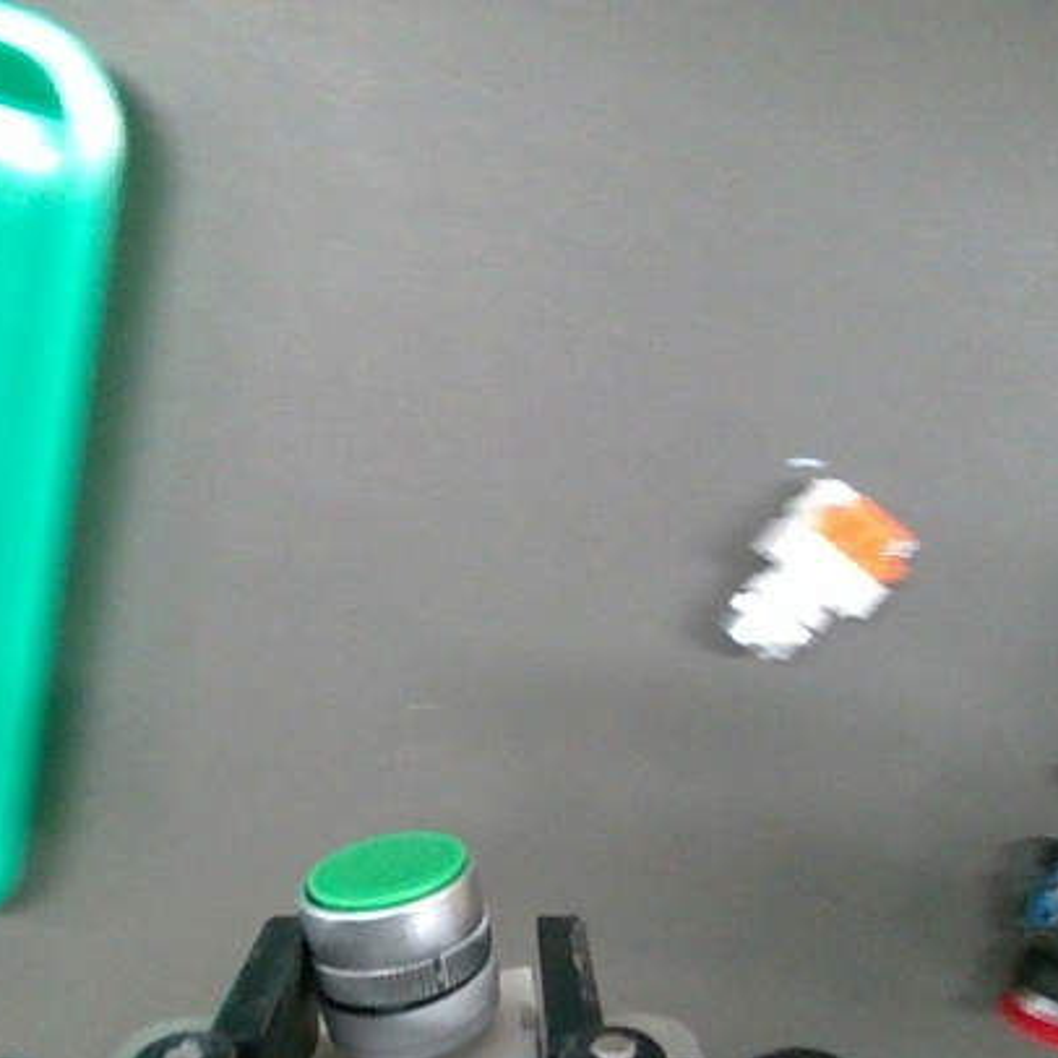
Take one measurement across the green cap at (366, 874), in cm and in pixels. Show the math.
Actual span ≈ 2.4 cm
Edges: (306, 887), (467, 855)
Span in pixels = √((467 − 306)² + (887 − 855)²) = 164 px
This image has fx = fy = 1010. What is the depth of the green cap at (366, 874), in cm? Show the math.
Distance from the camera = focal length × actual span / span in pixels = 1010 × 2.4 / 164 = 14.8 cm
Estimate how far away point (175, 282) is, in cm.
36.1
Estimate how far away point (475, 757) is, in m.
0.401
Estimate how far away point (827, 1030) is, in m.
0.425
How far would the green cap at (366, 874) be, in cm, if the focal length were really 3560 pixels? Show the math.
Distance from the camera = focal length × actual span / span in pixels = 3560 × 2.4 / 164 = 52.1 cm
